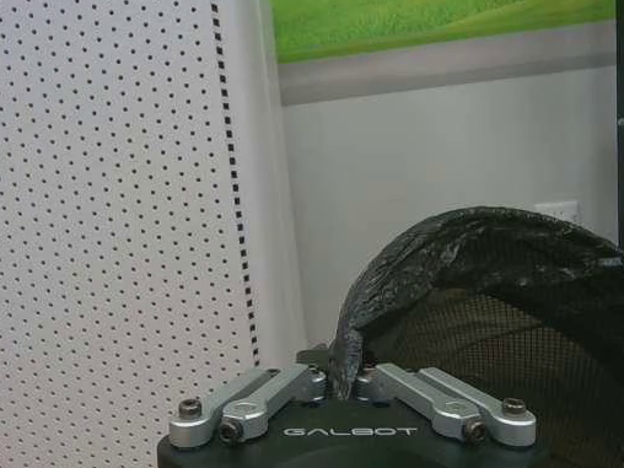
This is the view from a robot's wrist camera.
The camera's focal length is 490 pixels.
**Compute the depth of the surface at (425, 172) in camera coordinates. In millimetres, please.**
Depth: 1010 millimetres.

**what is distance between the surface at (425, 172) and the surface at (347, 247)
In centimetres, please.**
They're about 22.7 centimetres apart.

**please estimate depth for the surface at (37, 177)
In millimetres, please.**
Depth: 518 millimetres.

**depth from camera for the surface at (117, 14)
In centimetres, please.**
About 49.2 centimetres from the camera.

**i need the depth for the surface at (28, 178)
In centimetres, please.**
Around 51.9 centimetres.

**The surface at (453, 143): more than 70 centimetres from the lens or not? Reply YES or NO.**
YES

